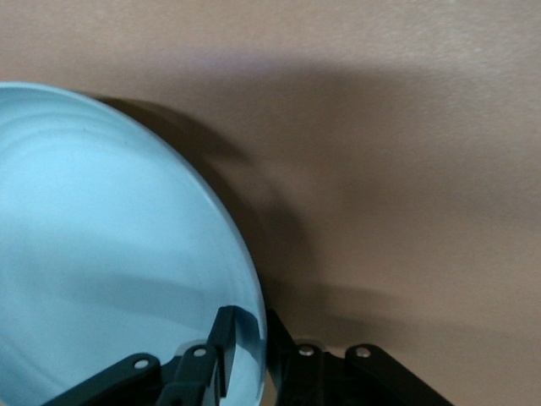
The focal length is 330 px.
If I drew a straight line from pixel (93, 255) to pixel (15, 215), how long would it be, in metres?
0.044 m.
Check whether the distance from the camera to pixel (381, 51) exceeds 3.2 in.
Yes.
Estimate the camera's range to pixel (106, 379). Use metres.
0.101 m.
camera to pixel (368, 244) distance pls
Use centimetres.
13.3 cm.
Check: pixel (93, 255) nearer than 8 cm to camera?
No.
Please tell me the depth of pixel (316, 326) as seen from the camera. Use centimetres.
15.2 cm.
